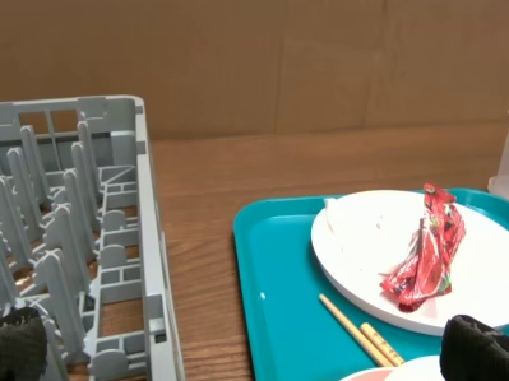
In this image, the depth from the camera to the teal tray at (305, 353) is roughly 288 millimeters.
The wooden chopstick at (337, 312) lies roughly 239 millimeters from the fingertips.
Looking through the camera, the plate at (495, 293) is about 333 millimeters away.
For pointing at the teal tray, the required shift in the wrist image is down.
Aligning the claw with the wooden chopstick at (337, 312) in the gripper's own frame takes 69 millimeters to the right and 153 millimeters down.
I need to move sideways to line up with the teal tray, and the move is 42 millimeters to the right.
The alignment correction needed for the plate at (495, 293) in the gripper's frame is 202 millimeters to the right and 154 millimeters down.
